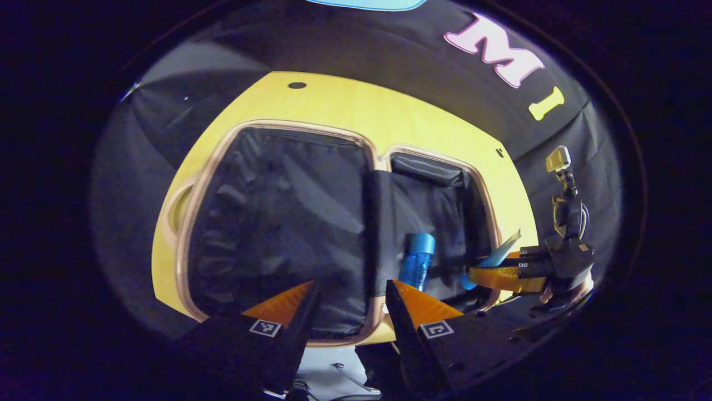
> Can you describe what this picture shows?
A fisheye gripper view of a yellowish wooden surface with two black-lined openings, a blue bottle-like item in the right one, and another gripper reaching in from the right.
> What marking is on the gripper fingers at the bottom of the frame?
Each finger has a small square black-and-white marker on it.
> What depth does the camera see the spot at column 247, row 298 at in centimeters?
14.5
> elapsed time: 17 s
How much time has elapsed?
17 seconds have elapsed.
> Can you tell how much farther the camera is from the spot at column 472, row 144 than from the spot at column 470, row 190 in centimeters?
21.4
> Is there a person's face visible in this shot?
No, no face in view.
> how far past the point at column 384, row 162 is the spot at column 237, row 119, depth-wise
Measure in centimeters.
4.5
